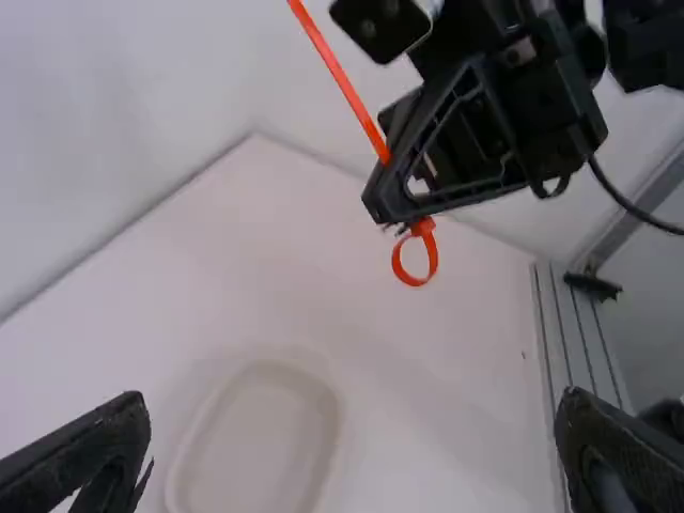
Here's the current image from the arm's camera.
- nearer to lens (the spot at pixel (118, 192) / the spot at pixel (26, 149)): the spot at pixel (26, 149)
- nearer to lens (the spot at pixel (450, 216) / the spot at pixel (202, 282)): the spot at pixel (202, 282)
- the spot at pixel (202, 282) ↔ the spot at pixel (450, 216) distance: 574 mm
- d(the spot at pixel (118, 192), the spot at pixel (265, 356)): 329 mm
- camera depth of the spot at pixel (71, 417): 406 mm
